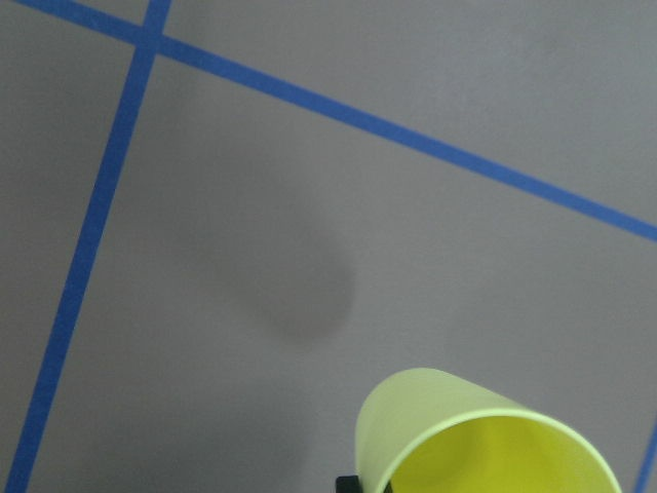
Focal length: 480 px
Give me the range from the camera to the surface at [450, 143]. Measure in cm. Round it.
Approximately 29 centimetres.
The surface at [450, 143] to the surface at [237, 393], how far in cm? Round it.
Approximately 19 centimetres.
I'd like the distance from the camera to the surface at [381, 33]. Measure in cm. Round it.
Approximately 27 centimetres.
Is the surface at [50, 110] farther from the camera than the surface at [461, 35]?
No.
